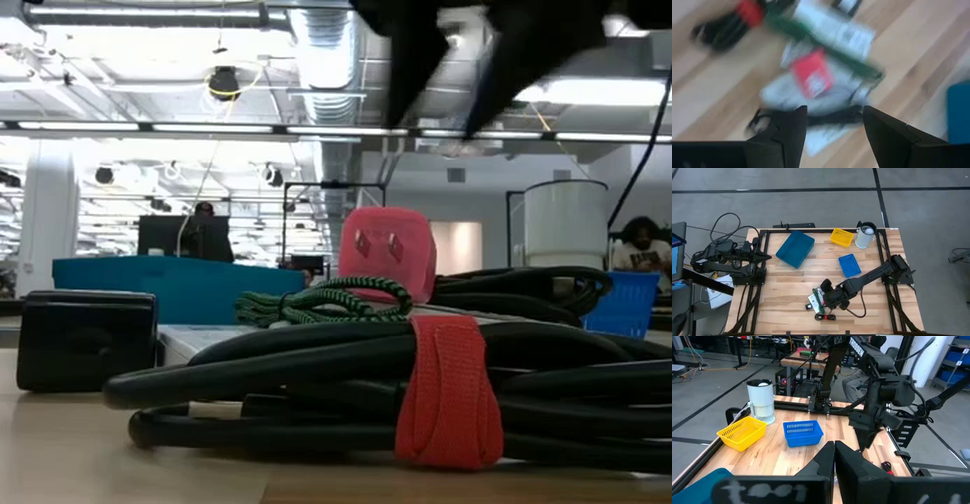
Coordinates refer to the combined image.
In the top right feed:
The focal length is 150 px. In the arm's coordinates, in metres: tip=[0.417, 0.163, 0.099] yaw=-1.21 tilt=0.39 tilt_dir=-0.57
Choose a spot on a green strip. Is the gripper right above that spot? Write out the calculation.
Green strip: pixel (825, 48)
Spot straight below the gripper: (817, 97)
Offset right in the image ≈ 0.021 m
Offset up in the image ≈ 0.053 m
Image right, in the arm's axes = (cos(yaw), sin(yaw)) = (cos(-1.21), sin(-1.21)) = (0.353, -0.936)
Image up, in the arm's axes = (-sin(yaw), cos(yaw)) = (0.936, 0.353)
Move = offset right · image right + offset up · image up = 0.021 · (0.353, -0.936) + 0.053 · (0.936, 0.353) = (0.057, -0.001) m
Goal = tip + move = (0.417, 0.163) + (0.057, -0.001) = (0.474, 0.162) m
Length of the move = √(0.057² + (-0.001)²) = 0.057 m
Lined up (within 0.02 m)? 0.057 ≥ 0.02, so no
